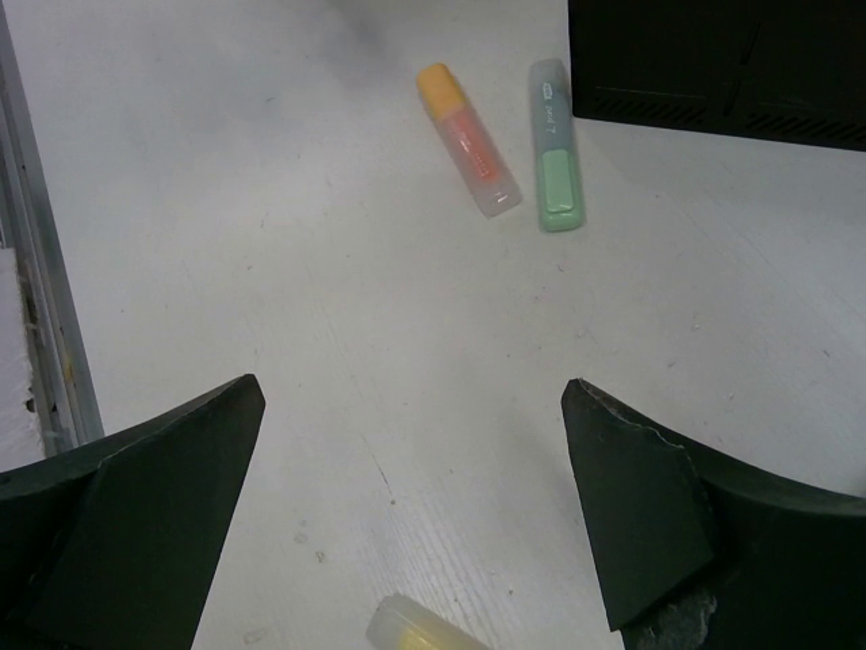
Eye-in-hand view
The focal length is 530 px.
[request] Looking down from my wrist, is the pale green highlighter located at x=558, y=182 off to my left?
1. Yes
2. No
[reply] 2
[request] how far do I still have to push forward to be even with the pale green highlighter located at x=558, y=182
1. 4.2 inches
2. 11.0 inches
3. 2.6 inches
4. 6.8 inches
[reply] 4
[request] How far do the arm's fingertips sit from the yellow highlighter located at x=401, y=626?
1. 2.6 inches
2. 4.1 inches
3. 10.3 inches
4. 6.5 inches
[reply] 4
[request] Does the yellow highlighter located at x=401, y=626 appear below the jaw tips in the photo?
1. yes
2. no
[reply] 1
